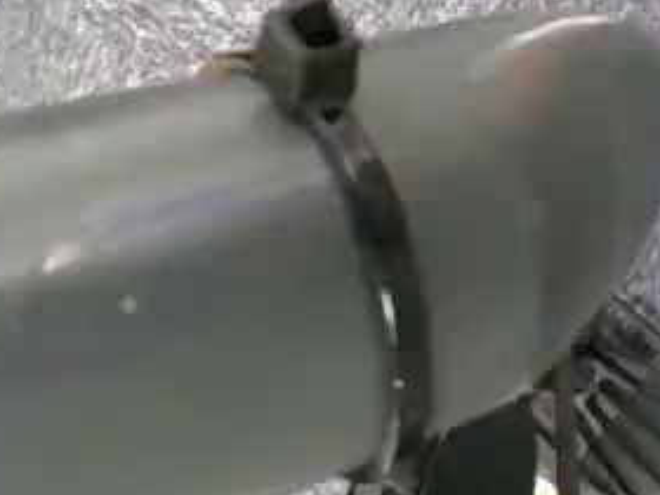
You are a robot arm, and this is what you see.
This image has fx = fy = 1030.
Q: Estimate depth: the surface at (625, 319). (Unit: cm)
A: 64.0 cm
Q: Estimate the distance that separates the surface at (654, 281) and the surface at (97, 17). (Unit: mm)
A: 561 mm
